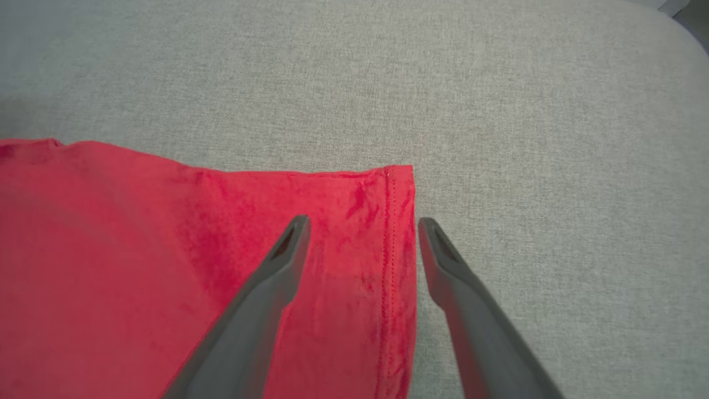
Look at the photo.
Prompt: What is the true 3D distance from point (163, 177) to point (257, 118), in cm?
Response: Around 6.8 cm, point to point.

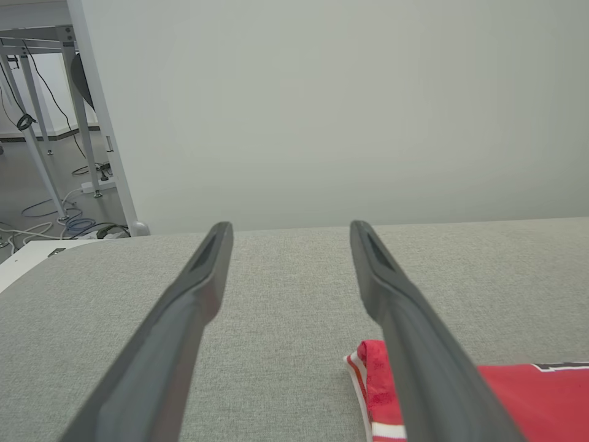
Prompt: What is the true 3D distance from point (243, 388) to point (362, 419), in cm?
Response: Around 9.2 cm, point to point.

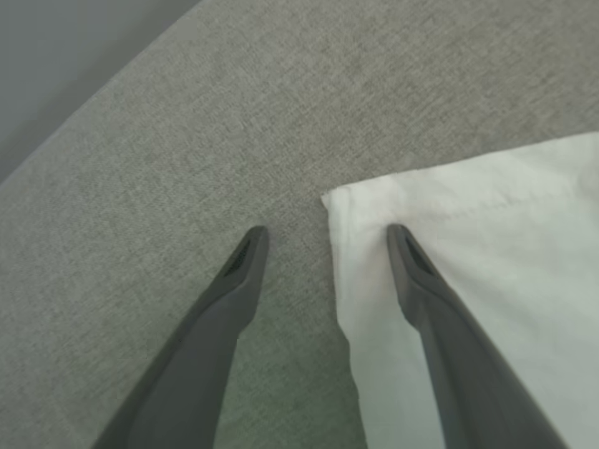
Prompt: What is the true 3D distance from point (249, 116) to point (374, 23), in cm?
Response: Around 5.0 cm, point to point.

